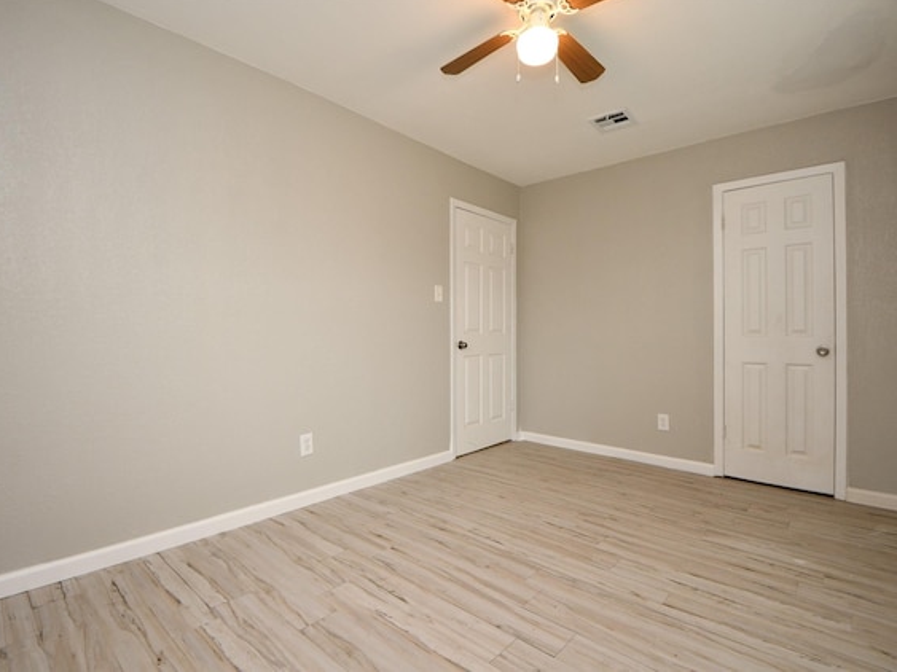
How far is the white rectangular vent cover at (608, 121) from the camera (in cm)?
309.3
